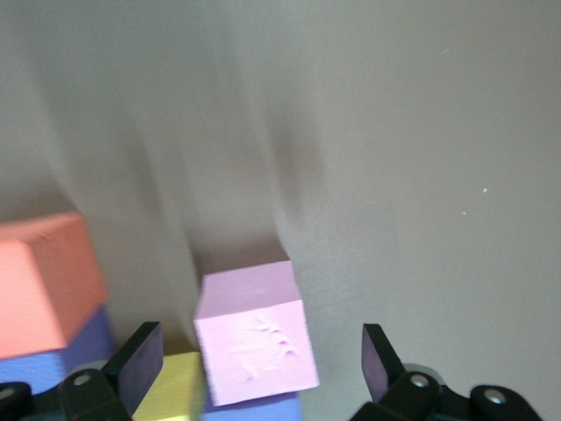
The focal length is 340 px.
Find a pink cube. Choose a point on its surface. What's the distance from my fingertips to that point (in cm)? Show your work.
Where the fingertips would meet: at (261, 342), depth ≈ 16.4 cm
Pink cube: at (253, 335), depth ≈ 17.2 cm
Forward = object depth − fingertip depth = 17.2 − 16.4 = 0.8 cm
Right of the fingertips ≈ -0.5 cm
Down from the fingertips ≈ -0.1 cm
Straight-line distance = √(forward² + right² + down²) = √(0.8² + (-0.5)² + (-0.1)²) = 0.9 cm
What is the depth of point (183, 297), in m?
0.242
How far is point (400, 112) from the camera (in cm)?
22.4
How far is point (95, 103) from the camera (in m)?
0.205
